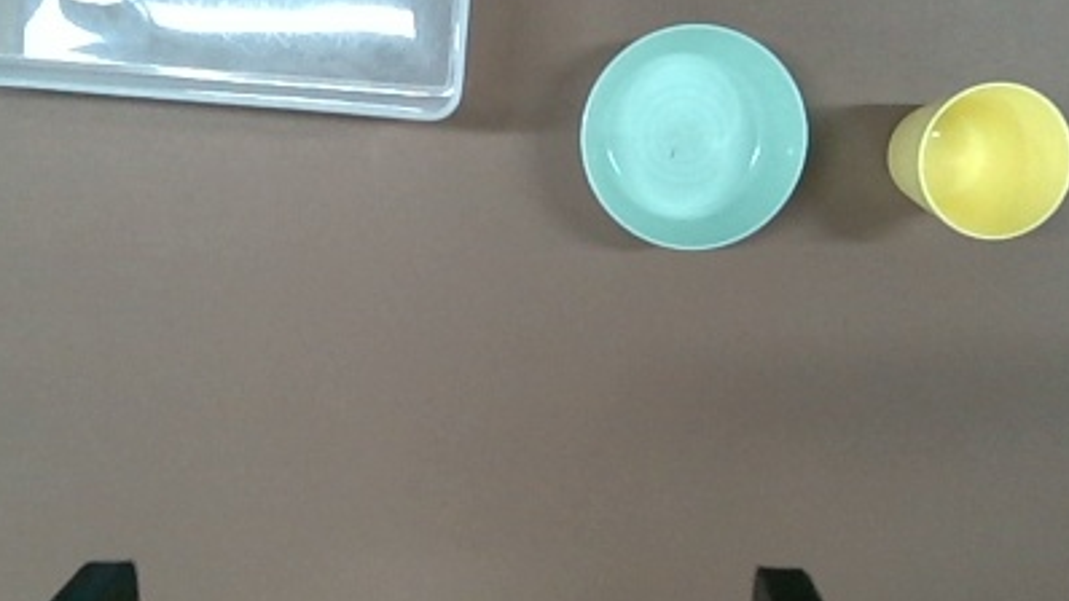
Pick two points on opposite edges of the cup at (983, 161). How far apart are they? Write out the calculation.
Actual span ≈ 8.5 cm
Opposite edges: (956, 92), (1014, 237)
Span in pixels = √((1014 − 956)² + (237 − 92)²) = 156 px
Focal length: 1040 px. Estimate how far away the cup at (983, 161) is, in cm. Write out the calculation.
Distance from the camera = focal length × actual span / span in pixels = 1040 × 8.5 / 156 = 56.7 cm
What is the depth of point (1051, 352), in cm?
60.0
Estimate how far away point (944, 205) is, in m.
0.573
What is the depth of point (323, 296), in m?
0.613
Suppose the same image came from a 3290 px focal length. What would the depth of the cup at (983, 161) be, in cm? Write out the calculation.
Distance from the camera = focal length × actual span / span in pixels = 3290 × 8.5 / 156 = 179.3 cm
